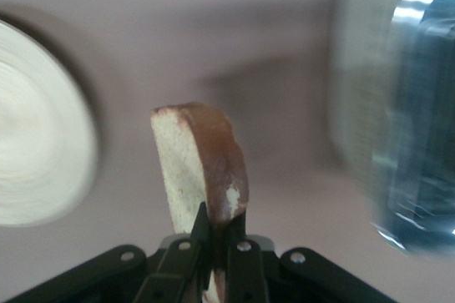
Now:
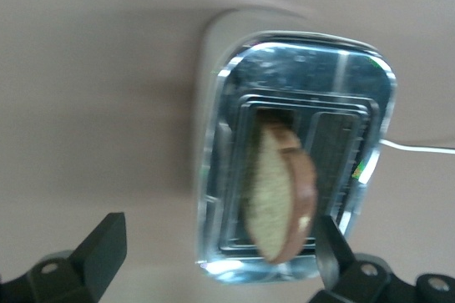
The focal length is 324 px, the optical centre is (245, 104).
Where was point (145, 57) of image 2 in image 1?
[280, 26]
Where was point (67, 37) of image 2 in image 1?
[204, 18]
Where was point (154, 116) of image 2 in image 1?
[293, 88]
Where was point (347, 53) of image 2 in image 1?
out of view
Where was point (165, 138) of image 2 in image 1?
[305, 112]
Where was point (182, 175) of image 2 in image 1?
[325, 150]
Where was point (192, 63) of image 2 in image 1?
[329, 26]
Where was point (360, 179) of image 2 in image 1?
out of view
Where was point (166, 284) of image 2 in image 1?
hidden
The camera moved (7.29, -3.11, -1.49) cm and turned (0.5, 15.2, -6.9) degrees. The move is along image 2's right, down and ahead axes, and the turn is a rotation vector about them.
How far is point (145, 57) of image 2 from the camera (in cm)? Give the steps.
Match in image 1: (280, 26)
Lens distortion: small
Corrected for the turn = (280, 26) rotated by (-0.5, -15.2, 6.9) degrees = (203, 28)
Disparity in x = 203 − 145 = 58 px
Pixels from centre = 203 − 245 = -42 px
Depth = (focal length × move right − pixels from centre × move ahead) / disparity = (324 × 7.29 − (-42) × (-1.49)) / 58 = (2361.96 − 62.58) / 58 = 2299.38 / 58 = 39.6 cm
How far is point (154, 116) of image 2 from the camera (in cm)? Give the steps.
Match in image 1: (293, 88)
Lens distortion: small
Corrected for the turn = (293, 88) rotated by (-0.5, -15.2, 6.9) degrees = (208, 92)
Disparity in x = 208 − 154 = 54 px
Pixels from centre = 208 − 245 = -37 px
Depth = (focal length × move right − pixels from centre × move ahead) / disparity = (324 × 7.29 − (-37) × (-1.49)) / 54 = (2361.96 − 55.13) / 54 = 2306.83 / 54 = 42.7 cm
